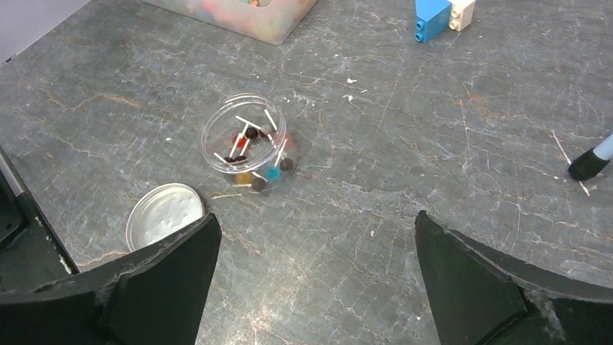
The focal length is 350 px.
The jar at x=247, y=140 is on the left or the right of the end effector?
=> Left.
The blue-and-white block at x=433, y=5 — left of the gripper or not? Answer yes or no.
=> No.
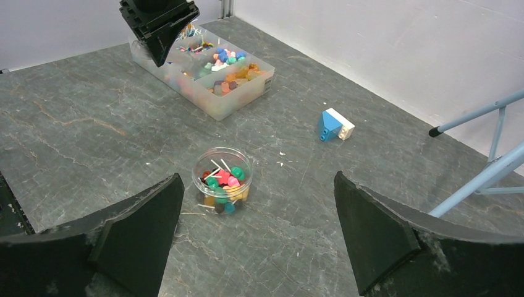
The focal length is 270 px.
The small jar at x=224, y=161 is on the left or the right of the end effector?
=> Left.
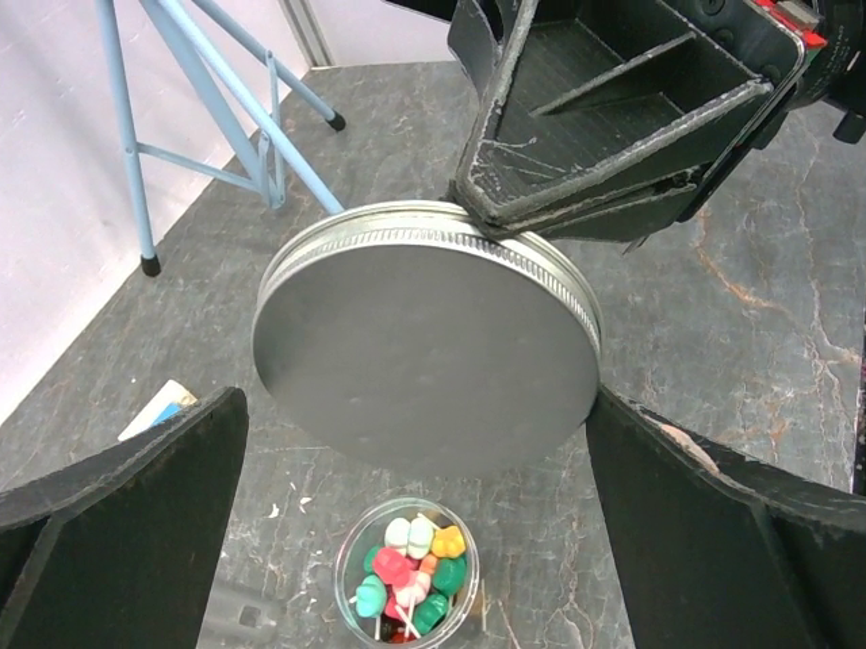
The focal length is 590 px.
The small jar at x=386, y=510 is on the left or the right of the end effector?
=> Left.
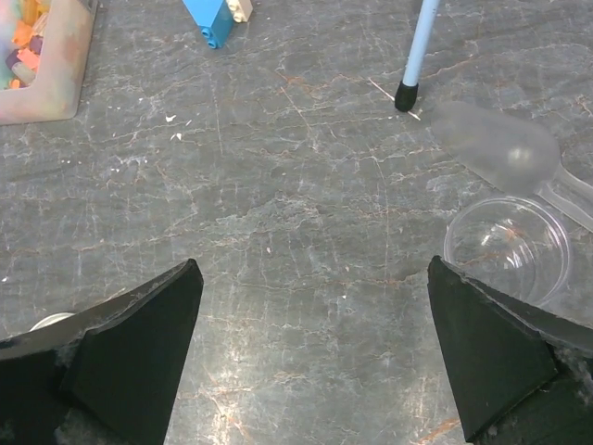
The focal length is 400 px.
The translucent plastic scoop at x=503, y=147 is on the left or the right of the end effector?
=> Right.
